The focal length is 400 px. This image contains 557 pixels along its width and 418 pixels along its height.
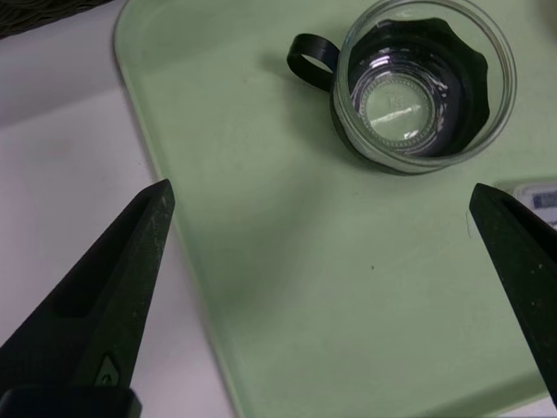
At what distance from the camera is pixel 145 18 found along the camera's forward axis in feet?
0.718

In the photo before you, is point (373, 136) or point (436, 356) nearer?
point (373, 136)

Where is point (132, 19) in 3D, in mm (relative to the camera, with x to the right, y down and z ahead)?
(-78, -101, 215)

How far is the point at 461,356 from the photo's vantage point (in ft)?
0.676

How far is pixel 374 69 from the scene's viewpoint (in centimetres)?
20.7

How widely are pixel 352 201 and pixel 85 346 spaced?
0.164 m

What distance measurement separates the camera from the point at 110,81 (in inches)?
8.79

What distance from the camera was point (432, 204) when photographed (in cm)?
21.2

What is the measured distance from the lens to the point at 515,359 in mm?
205

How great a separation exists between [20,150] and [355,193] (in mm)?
184

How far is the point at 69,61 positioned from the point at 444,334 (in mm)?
252

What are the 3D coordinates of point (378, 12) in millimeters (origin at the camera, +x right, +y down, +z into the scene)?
(44, -86, 173)

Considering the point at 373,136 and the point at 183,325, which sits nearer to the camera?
the point at 373,136

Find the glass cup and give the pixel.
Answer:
[421, 82]

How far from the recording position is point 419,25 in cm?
18.5

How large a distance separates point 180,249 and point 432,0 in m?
0.172

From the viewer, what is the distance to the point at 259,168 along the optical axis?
8.50 inches

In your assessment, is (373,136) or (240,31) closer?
(373,136)
